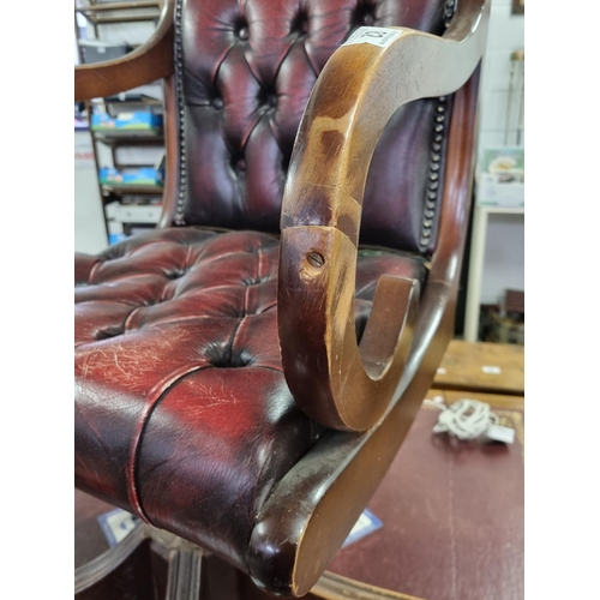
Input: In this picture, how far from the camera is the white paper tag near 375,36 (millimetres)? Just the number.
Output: 652
